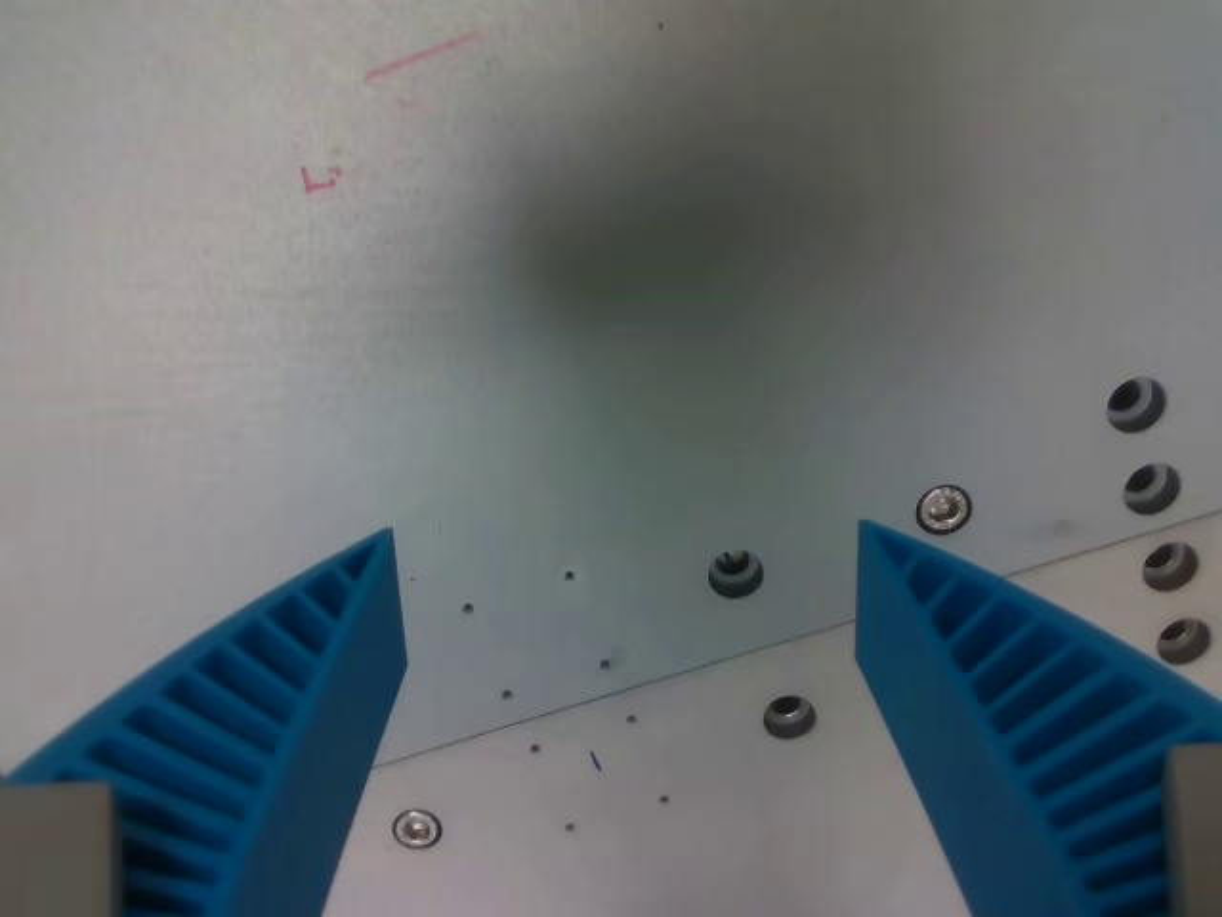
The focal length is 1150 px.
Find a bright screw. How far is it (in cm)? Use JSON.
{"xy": [946, 509], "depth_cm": 36.0}
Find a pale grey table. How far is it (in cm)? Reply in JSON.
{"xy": [230, 423], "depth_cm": 34.9}
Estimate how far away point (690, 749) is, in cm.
39.2
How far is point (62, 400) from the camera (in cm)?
34.7
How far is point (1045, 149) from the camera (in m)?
0.321
